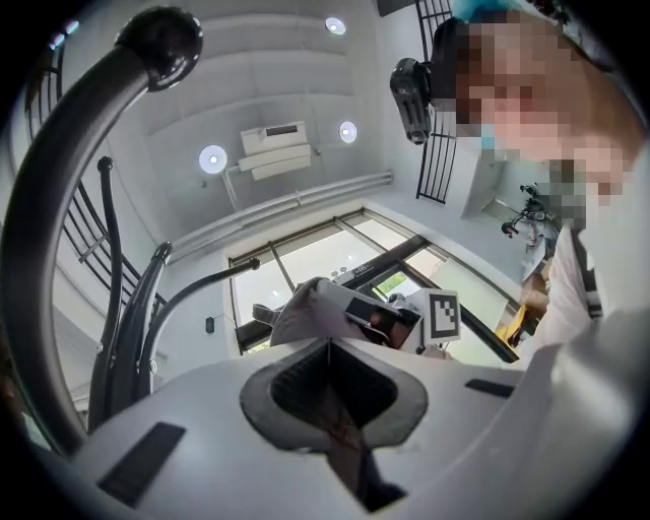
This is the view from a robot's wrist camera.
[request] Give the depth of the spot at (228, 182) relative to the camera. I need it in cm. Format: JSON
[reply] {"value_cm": 250.7}
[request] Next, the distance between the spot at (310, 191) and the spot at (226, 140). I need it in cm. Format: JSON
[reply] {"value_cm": 230.2}
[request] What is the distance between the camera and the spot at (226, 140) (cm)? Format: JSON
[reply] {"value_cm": 251.9}
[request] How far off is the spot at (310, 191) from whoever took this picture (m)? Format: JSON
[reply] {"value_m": 3.102}
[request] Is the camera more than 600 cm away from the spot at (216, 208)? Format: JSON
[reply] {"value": false}
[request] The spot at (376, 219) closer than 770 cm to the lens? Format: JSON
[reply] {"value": true}
